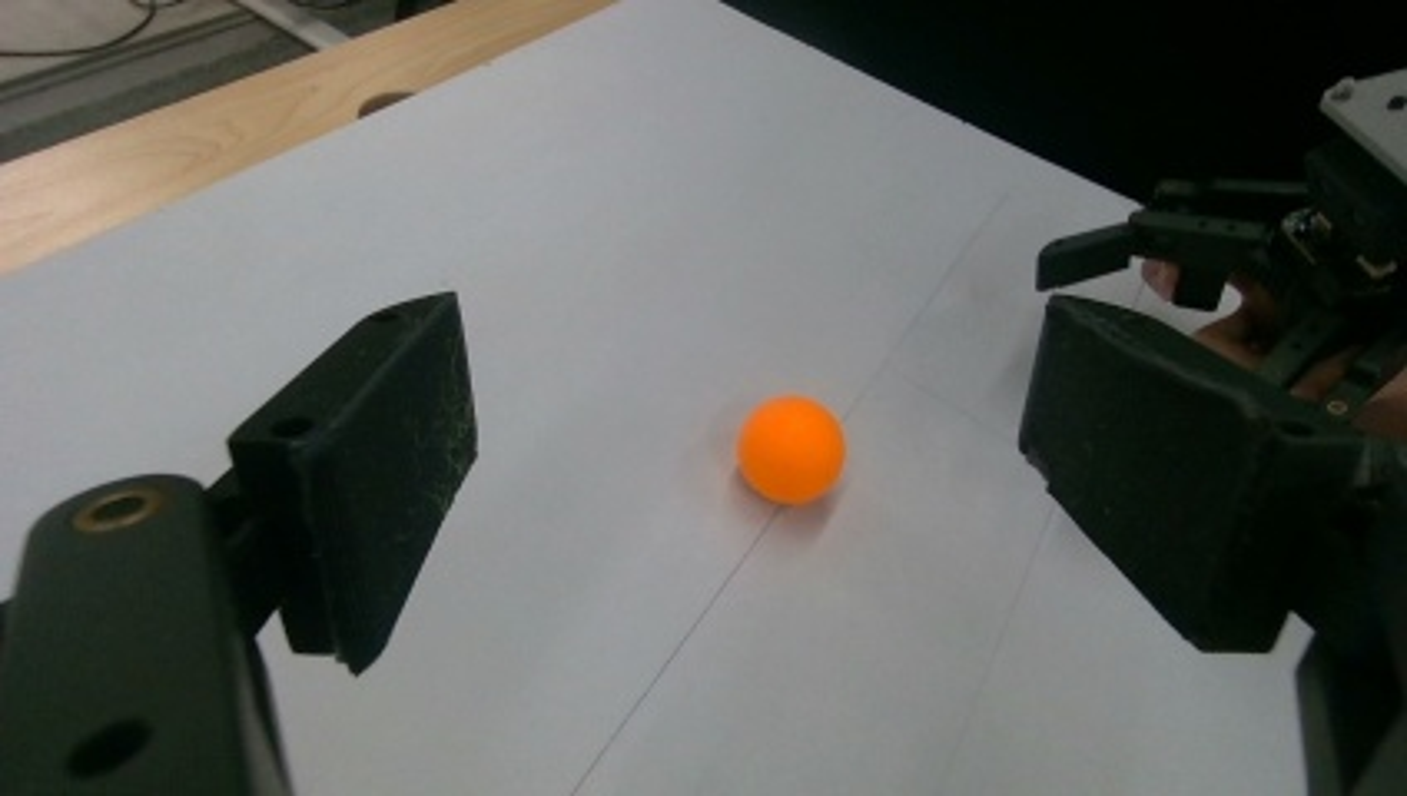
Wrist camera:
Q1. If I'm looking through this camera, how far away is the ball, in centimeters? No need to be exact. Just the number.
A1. 25

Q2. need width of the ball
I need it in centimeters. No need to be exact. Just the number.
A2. 4

